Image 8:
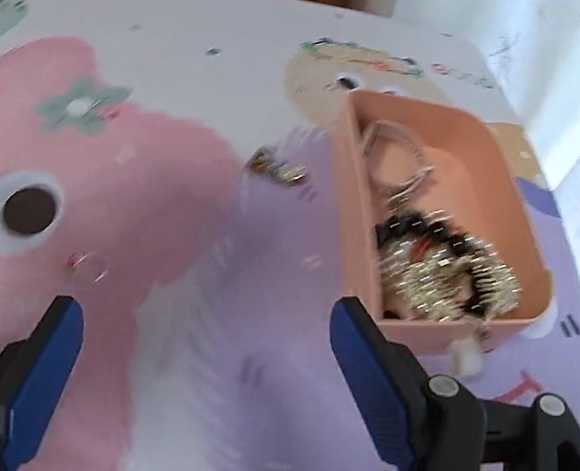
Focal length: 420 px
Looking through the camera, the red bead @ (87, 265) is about 22.1 cm away.
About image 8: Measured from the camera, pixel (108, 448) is 17.4 cm away.
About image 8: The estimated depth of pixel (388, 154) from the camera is 31.5 cm.
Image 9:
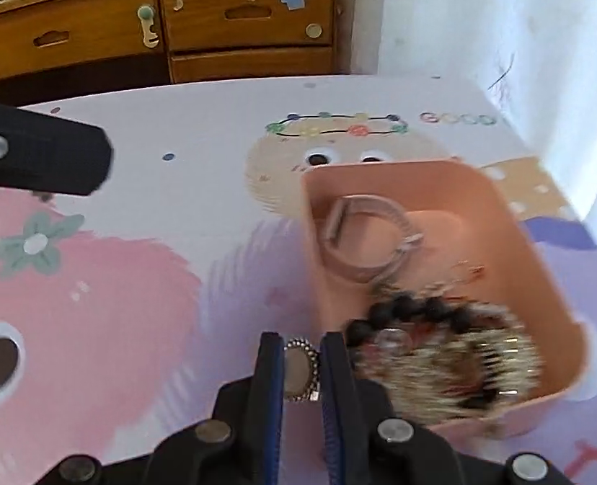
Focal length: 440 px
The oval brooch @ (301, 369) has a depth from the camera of 11.8 cm.
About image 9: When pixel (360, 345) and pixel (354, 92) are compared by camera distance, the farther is pixel (354, 92).
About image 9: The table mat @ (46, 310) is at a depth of 25.3 cm.
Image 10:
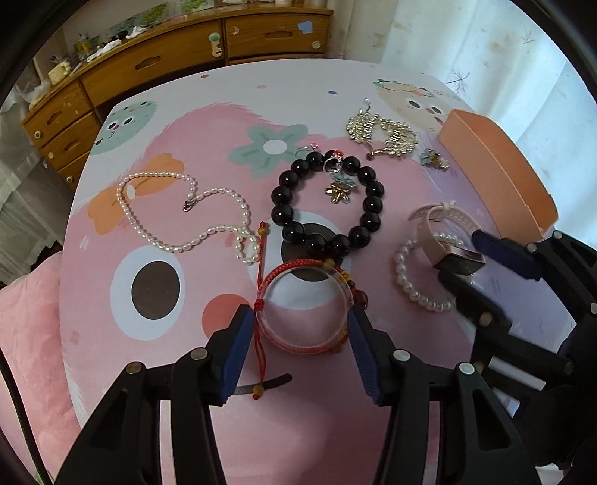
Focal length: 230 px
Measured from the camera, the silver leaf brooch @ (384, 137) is 20.8 cm away.
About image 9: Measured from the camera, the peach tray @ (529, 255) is 22.8 cm away.
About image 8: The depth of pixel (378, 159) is 31.0 cm.
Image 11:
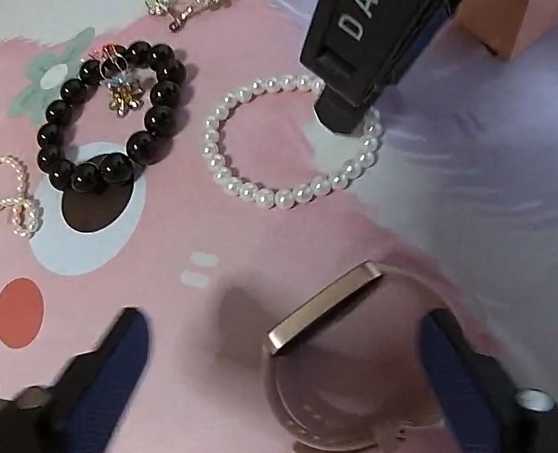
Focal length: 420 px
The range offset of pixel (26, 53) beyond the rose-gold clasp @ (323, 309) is 10.3 cm.
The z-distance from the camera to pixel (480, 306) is 14.0 cm.
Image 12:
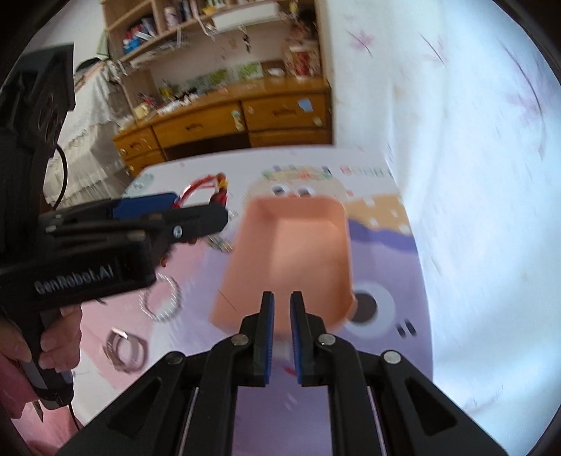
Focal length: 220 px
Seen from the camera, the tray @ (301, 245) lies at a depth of 28.0 cm.
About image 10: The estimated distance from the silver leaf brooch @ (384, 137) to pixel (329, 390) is 23.4 cm.
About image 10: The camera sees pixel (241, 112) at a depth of 20.9 cm.
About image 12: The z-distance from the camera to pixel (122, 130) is 84.9 cm.
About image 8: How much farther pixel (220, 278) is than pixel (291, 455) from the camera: 4.4 cm.
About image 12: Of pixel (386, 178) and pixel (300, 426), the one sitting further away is pixel (386, 178).
